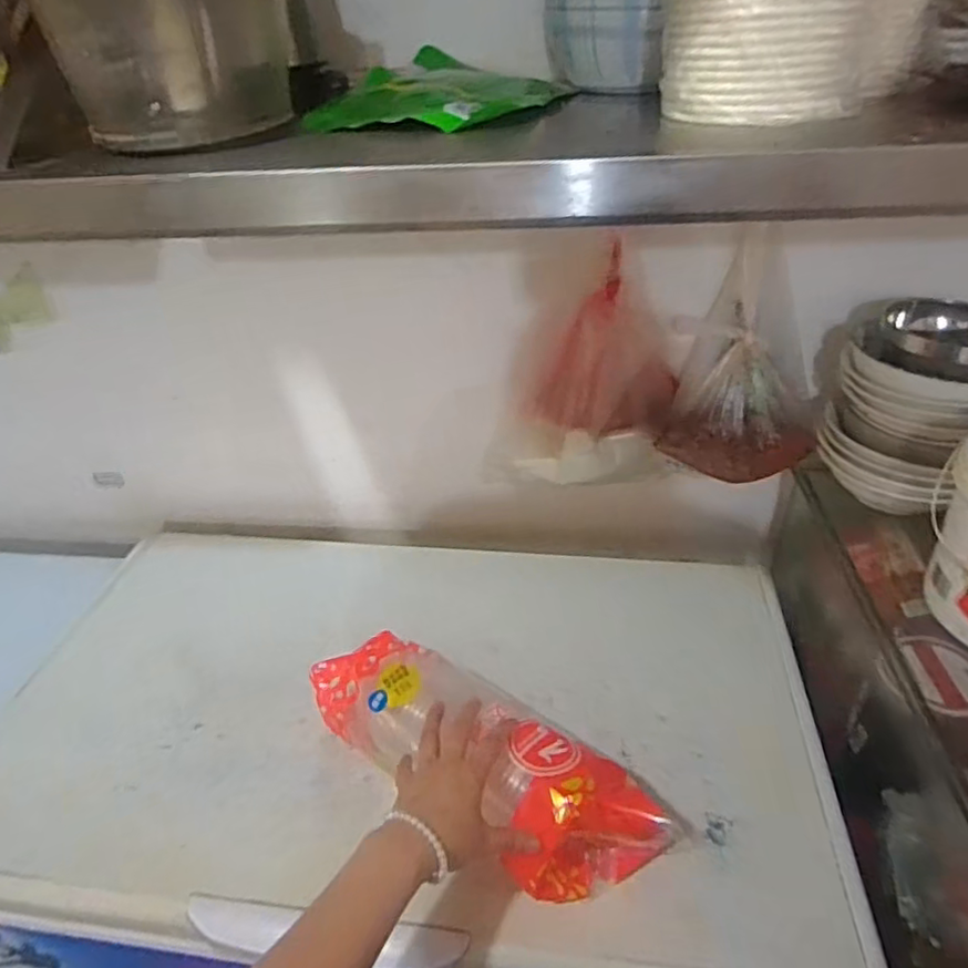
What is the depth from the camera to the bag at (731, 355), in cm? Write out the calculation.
Edge pixels: (775, 227), (689, 468)
Real size parallel to the image plane: about 30.7 cm
Size in the image = sqrt((775 - 689)^2 + (468 - 227)^2) = 256 px
Focal length: about 670 px
Depth = focal length * real size / size in the image = 670 * 30.7 / 256 = 80.3 cm
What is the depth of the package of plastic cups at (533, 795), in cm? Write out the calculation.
Edge pixels: (356, 647), (632, 874)
Real size parallel to the image plane: about 32.9 cm
Size in the image = sqrt((632 - 356)^2 + (874 - 647)^2) = 357 px
Depth = focal length * real size / size in the image = 670 * 32.9 / 357 = 61.7 cm
